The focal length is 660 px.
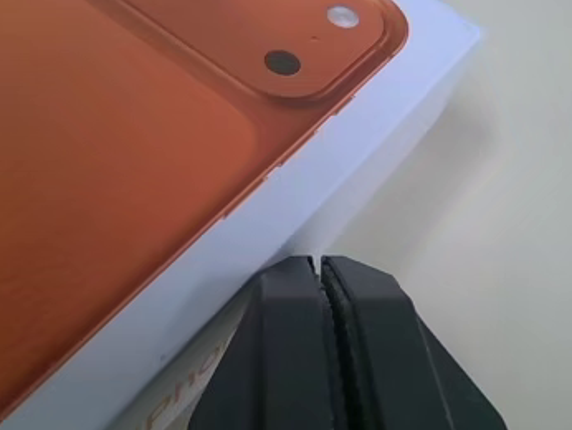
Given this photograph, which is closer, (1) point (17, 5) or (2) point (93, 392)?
(2) point (93, 392)

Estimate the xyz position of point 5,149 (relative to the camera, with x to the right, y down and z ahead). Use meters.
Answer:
(-0.040, -0.009, 0.091)

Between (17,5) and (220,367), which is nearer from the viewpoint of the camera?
(220,367)

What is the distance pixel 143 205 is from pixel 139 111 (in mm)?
18

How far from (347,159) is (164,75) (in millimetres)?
33

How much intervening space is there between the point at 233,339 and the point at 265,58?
0.06 m

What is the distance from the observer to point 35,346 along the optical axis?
3.02 inches

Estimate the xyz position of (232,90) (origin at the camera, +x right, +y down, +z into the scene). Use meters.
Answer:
(-0.009, -0.020, 0.107)

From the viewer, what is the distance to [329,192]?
0.10m

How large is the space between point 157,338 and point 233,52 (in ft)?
0.18

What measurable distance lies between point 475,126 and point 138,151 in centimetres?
10.5

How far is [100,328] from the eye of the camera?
7.9 cm

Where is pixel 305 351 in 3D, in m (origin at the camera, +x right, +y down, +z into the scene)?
(0.002, 0.014, 0.069)

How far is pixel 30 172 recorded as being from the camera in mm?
90

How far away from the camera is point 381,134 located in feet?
0.35

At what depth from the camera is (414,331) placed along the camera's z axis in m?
0.07

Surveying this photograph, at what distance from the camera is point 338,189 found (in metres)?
0.10

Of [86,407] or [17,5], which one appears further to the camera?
[17,5]

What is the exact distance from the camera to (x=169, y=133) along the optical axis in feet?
0.33

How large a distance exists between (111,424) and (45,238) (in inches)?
1.03

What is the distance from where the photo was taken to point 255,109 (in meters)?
0.10
